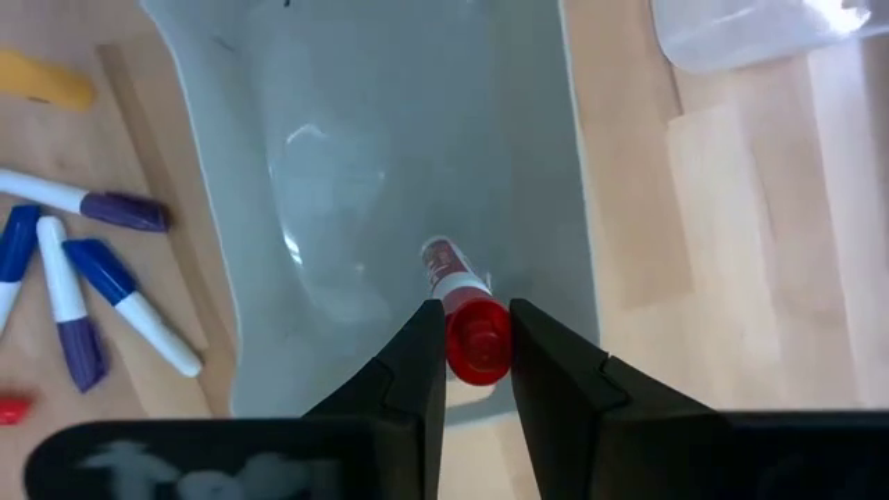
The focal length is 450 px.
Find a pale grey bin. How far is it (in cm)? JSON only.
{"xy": [418, 165], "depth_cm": 23.0}
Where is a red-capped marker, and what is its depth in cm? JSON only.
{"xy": [464, 313], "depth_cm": 10.2}
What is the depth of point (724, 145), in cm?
24.6
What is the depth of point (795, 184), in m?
0.253
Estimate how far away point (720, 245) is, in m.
0.254
